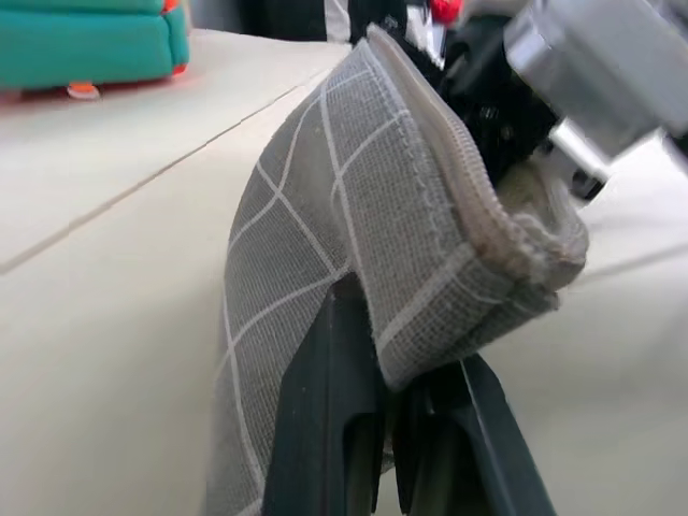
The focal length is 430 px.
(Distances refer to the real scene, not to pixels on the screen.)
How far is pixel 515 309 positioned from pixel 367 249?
1.06 inches

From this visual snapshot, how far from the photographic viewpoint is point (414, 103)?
0.080 m

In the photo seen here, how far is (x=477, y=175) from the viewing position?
6.2 centimetres

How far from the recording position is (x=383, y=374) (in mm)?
64

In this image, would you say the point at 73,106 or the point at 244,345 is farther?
the point at 73,106

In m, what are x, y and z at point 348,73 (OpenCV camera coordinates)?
(0.001, -0.051, 0.115)

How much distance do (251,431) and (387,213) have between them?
5.6cm

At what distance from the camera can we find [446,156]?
6.6cm

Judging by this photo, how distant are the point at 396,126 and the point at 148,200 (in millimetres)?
234

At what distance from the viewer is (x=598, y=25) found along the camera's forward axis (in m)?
0.090

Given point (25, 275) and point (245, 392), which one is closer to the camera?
point (245, 392)

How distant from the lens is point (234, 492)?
0.090 metres

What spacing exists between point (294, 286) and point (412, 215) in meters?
0.045

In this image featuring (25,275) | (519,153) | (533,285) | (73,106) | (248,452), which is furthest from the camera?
(73,106)

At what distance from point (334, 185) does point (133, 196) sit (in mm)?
226

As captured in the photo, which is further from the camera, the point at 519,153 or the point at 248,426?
the point at 519,153

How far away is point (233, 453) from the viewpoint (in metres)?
0.097

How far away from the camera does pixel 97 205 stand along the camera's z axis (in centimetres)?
26.1

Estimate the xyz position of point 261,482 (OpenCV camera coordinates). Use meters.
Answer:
(-0.015, 0.042, 0.079)

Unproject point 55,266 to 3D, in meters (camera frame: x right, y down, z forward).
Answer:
(-0.147, 0.003, 0.214)

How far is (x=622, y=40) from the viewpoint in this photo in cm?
9.0

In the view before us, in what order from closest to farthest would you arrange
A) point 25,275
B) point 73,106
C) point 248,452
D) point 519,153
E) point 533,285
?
point 533,285 → point 248,452 → point 519,153 → point 25,275 → point 73,106
